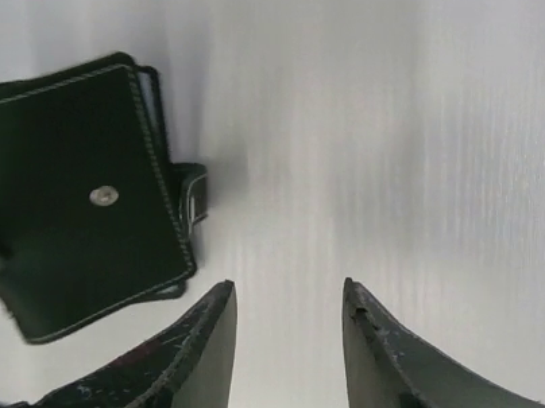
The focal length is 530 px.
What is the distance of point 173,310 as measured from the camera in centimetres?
25.3

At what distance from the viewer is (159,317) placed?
257 millimetres

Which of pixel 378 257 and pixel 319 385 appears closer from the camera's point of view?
pixel 378 257

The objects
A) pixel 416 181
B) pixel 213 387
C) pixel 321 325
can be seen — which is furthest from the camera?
pixel 321 325

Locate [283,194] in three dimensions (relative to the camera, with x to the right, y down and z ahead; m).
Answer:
(0.005, -0.004, 0.218)

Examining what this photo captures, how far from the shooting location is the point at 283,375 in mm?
236

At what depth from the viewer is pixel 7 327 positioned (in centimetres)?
30.0

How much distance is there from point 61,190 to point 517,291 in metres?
0.170

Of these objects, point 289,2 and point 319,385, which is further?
point 319,385

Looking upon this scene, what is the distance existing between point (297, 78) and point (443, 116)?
5.7 cm

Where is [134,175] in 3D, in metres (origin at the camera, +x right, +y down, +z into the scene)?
(-0.051, -0.010, 0.200)

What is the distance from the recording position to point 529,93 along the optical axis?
0.574 feet

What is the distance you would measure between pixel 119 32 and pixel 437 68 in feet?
0.443

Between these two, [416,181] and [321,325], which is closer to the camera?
[416,181]

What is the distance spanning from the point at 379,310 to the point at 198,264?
137mm

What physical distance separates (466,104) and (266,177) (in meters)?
0.083

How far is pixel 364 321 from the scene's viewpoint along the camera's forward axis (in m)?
0.109

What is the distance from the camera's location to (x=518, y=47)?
174mm

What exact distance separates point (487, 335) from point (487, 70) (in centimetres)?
9.9

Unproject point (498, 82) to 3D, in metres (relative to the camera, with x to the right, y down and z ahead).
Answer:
(0.078, -0.042, 0.178)

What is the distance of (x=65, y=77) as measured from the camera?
0.177 metres

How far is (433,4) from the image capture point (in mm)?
181

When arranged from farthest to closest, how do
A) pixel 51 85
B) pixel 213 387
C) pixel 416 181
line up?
pixel 416 181, pixel 51 85, pixel 213 387
